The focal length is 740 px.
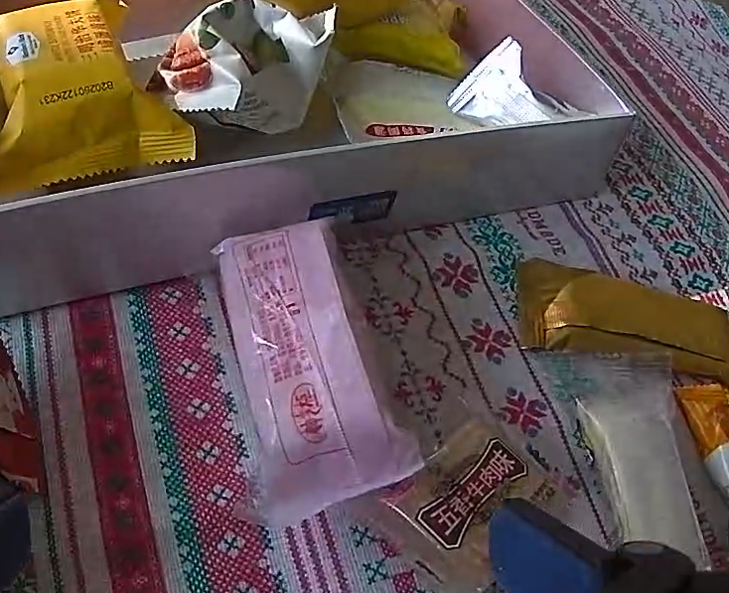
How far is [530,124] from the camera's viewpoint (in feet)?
0.837

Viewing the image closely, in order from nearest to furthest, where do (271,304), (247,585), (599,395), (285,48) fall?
1. (247,585)
2. (271,304)
3. (599,395)
4. (285,48)

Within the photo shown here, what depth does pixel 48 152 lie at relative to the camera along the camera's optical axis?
0.722 ft

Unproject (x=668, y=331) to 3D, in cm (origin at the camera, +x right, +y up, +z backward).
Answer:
(11.3, -1.2, -25.7)

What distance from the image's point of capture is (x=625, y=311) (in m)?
0.257

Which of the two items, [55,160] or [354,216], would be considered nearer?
[55,160]

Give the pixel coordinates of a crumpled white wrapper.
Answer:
(253, 64)

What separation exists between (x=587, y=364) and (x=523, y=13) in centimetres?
16.9

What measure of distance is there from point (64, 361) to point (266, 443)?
7.5 centimetres

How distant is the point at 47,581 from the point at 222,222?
119 mm

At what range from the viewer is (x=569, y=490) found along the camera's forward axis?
21.8 centimetres

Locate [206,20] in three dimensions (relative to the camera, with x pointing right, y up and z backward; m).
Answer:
(-0.052, 0.096, -0.239)

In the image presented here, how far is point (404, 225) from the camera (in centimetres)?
27.0

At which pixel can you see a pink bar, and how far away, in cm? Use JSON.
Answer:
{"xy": [303, 376], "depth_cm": 18.9}

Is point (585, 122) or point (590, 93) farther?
point (590, 93)

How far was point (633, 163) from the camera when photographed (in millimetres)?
343

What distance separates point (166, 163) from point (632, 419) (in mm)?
180

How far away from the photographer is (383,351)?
0.236 m

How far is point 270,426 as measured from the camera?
7.29 inches
